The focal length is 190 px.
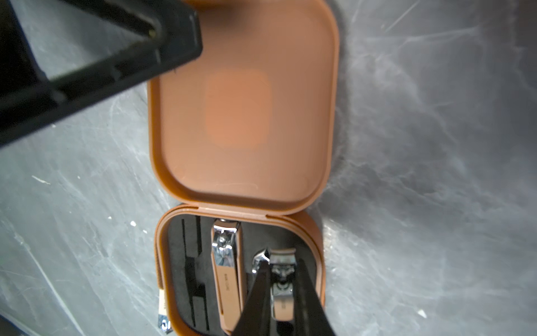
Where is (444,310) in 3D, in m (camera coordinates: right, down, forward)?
(0.107, 0.085, 0.117)

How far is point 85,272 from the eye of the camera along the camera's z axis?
17.2cm

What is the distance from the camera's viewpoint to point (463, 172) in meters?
0.100

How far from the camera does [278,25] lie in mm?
98

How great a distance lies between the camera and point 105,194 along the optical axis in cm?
14.8

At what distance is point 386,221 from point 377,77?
75mm

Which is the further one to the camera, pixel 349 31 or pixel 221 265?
pixel 221 265

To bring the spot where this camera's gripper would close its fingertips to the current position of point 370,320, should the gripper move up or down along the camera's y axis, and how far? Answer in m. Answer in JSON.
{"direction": "down", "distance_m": 0.047}

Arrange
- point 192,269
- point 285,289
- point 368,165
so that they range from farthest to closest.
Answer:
point 192,269 > point 368,165 > point 285,289

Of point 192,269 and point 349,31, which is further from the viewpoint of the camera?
point 192,269

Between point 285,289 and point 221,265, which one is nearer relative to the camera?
point 285,289

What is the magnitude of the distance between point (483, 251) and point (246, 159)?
14.4 cm

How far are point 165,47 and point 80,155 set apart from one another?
0.447 feet

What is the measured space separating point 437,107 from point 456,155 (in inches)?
1.03

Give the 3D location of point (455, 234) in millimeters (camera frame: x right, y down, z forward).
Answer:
(104, 37, 107)

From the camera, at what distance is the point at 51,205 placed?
161 mm

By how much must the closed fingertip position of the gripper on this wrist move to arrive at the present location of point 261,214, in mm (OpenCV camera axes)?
(-7, -24, 13)

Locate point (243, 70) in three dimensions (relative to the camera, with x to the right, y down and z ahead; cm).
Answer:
(-1.6, -5.0, 10.5)

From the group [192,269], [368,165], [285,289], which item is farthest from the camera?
[192,269]

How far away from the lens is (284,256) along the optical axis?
3.64 inches

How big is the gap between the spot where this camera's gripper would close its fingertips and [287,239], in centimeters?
2.0

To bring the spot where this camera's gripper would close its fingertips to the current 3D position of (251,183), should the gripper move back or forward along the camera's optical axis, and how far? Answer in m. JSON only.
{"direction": "forward", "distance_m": 0.021}

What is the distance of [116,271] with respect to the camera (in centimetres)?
16.4

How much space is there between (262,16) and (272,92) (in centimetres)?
3.6

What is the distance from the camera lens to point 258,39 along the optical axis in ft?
0.332

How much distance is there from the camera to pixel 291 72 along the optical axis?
0.102 m

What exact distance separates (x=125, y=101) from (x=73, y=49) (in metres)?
0.047
